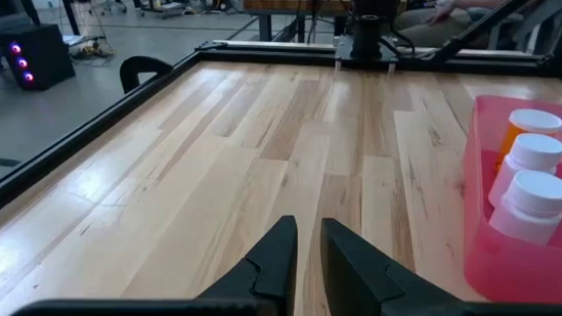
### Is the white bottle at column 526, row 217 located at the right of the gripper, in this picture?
yes

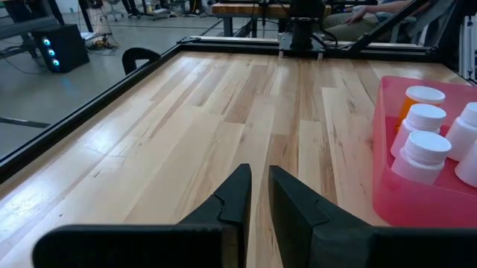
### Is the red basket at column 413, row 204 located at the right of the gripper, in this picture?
yes

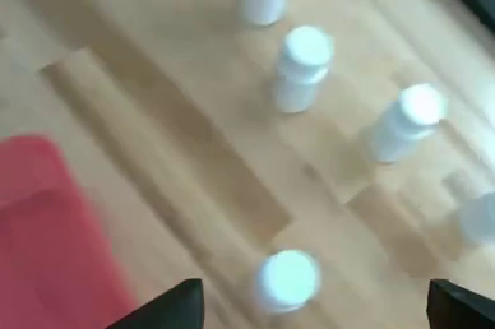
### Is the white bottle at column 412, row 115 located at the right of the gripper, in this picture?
yes

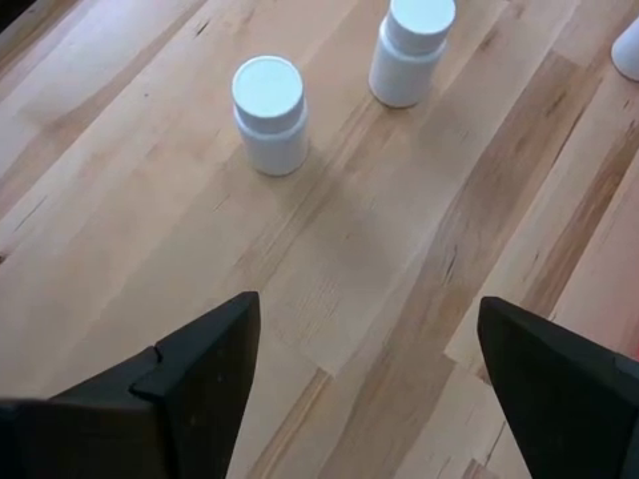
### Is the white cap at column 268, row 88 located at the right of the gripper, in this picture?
no

